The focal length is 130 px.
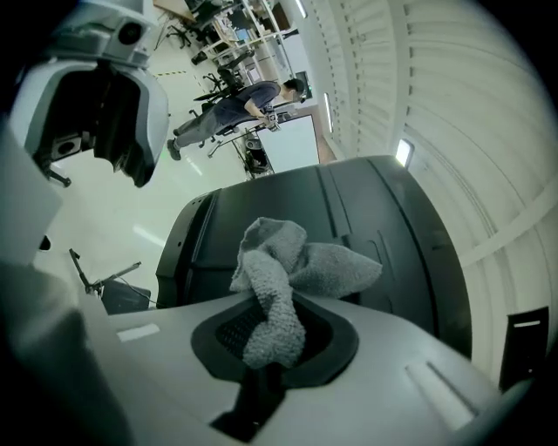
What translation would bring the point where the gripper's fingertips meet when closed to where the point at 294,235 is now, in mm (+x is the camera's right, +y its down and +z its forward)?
(21, -41, 16)

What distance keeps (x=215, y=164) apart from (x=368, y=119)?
306.0cm

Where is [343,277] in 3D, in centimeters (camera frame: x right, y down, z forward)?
(5.2, 4.4, 9.6)

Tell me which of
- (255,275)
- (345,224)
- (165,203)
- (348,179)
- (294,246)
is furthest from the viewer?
(165,203)

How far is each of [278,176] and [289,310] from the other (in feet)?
1.145

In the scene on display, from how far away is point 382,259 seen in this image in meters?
0.168

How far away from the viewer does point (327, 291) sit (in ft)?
0.318

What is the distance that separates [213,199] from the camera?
400 millimetres

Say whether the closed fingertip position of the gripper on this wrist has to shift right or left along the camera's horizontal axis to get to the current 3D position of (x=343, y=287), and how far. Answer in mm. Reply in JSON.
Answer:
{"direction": "right", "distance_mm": 60}

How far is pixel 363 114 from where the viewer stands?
199.7 cm

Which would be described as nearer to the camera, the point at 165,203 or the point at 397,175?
the point at 397,175

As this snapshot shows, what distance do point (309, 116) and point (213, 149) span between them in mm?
1700

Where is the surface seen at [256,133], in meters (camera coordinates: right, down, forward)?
(-0.363, -1.437, 1.863)

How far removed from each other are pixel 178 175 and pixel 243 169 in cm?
200.7

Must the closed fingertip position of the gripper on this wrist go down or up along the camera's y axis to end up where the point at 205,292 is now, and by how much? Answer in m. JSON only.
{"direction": "down", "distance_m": 0.089}

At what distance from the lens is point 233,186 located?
418 mm

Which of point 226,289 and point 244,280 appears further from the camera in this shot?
point 226,289

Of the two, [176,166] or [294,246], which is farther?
[176,166]

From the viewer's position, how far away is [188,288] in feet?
0.806

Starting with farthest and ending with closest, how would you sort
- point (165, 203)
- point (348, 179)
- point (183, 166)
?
point (183, 166) → point (165, 203) → point (348, 179)

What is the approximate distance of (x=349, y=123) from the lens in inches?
105.26

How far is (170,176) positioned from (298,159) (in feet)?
6.713

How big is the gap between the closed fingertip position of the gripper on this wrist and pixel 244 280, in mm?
24

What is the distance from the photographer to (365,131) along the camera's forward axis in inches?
84.48

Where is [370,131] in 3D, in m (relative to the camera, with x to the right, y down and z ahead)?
(1.806, -1.834, 1.995)

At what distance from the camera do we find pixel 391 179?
0.815 ft

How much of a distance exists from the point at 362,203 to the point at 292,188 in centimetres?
16.2
